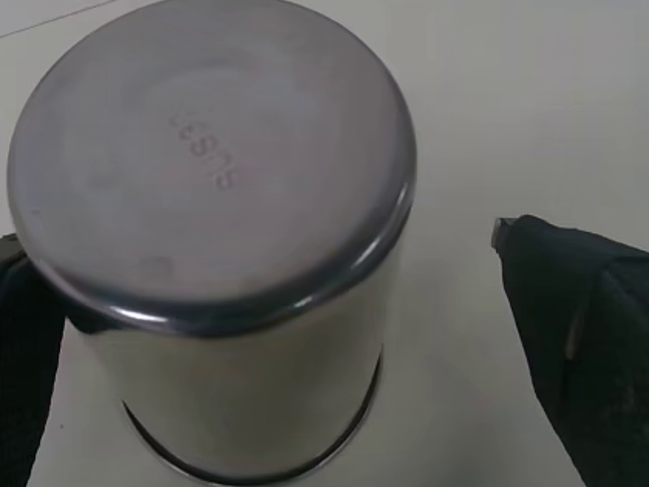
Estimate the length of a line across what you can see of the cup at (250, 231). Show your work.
Real size ≈ 6.7 cm
Edges: (117, 18), (366, 415)
Size in pixels = √((366 − 117)² + (415 − 18)²) = 469 px
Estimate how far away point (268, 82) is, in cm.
7.3
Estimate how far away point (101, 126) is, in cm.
7.2
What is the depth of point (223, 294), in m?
0.061
